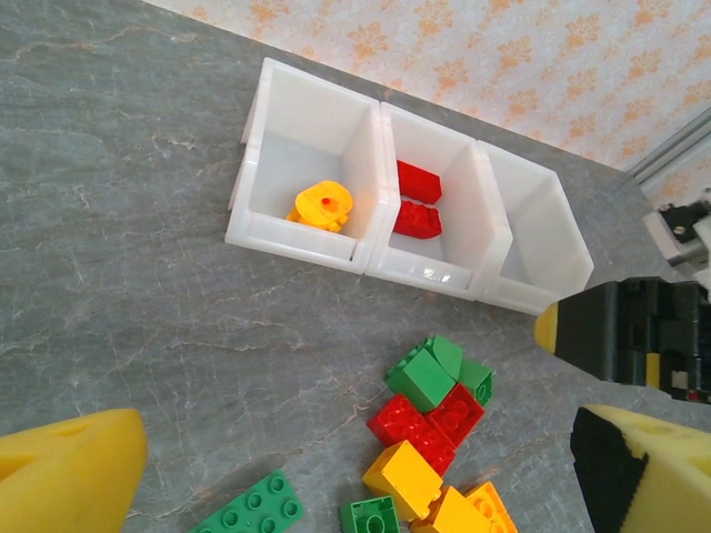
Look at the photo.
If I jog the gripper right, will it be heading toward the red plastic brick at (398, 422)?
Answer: Yep
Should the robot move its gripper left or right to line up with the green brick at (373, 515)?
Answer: right
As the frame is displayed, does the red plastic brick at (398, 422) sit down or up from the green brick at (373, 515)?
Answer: up
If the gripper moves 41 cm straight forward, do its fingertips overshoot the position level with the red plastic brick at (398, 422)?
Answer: Yep
